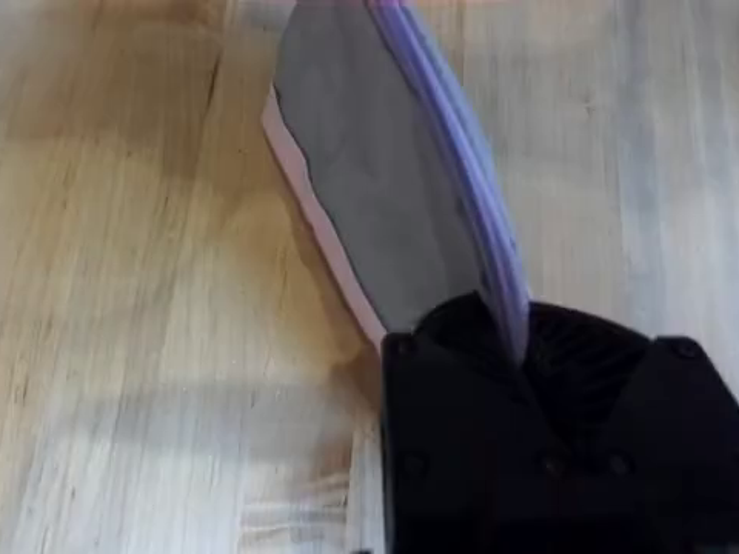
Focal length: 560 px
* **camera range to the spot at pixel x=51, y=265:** 26.3 cm
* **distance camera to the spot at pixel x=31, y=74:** 28.8 cm
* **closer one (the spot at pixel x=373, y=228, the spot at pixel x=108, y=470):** the spot at pixel x=373, y=228
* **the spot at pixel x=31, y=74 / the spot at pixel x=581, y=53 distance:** 30.5 cm
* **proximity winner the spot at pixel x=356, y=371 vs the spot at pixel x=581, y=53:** the spot at pixel x=356, y=371
